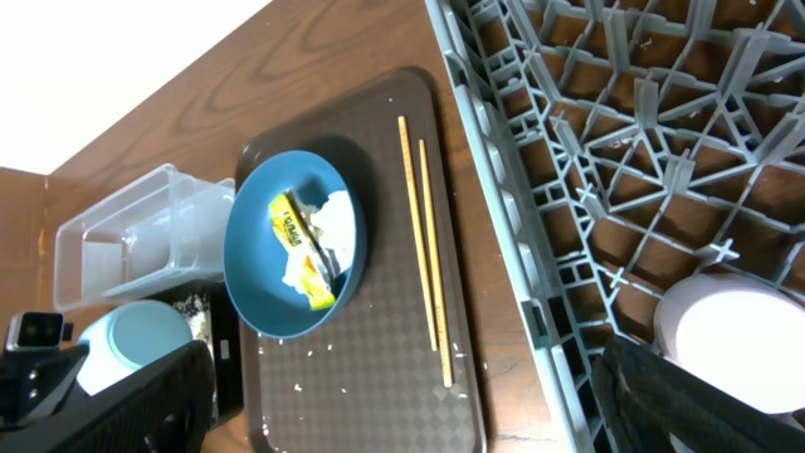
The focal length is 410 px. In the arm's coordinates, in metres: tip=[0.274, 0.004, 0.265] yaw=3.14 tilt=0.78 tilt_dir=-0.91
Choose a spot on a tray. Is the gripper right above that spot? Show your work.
Tray: at (347, 394)
Where the gripper would land: (573, 318)
Error right in the image ≈ -0.229 m
Error up in the image ≈ -0.088 m
Image right, in the arm's axes = (cos(yaw), sin(yaw)) = (cos(3.14), sin(3.14)) = (-1.000, 0.002)
Image up, in the arm's axes = (-sin(yaw), cos(yaw)) = (-0.002, -1.000)
Move = error right · image right + error up · image up = -0.229 · (-1.000, 0.002) + (-0.088) · (-0.002, -1.000) = (0.229, 0.088) m
New position = tip + move = (0.274, 0.004) + (0.229, 0.088) = (0.503, 0.092) m
Distance to move = √(0.229² + 0.088²) = 0.245 m
Lined up (within 0.02 m)? 0.245 ≥ 0.02, so no
